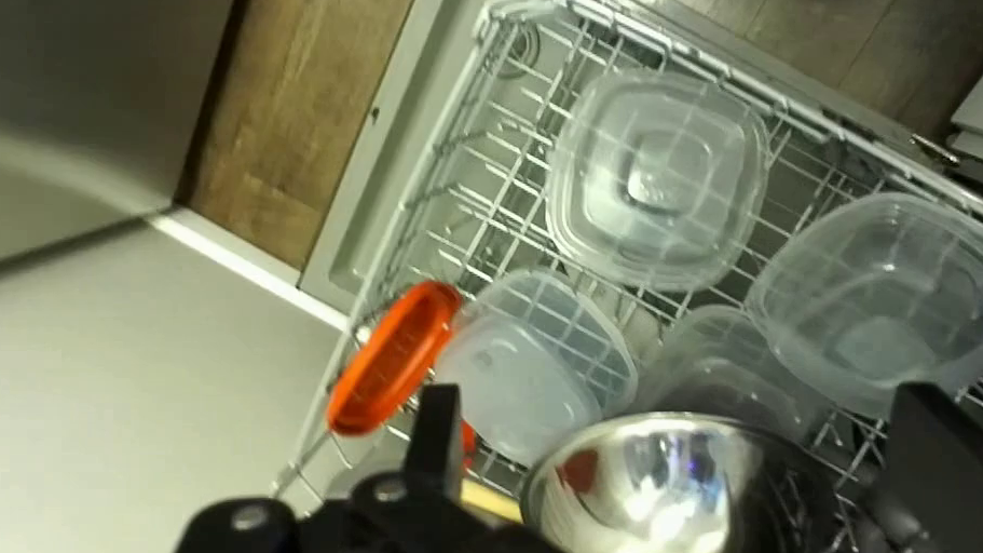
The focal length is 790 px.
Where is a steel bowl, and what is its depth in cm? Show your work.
Position in the image: (669, 491)
Opposite edges: (521, 504), (832, 491)
Apparent span = sqrt((832 - 521)**2 + (504 - 491)**2) = 311 px
Actual span ~ 26.8 cm
Distance = focal length * actual span / apparent span = 790 * 26.8 / 311 = 68.1 cm
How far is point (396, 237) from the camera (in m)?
0.615
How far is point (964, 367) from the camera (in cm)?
56.8
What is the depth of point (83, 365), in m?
0.932
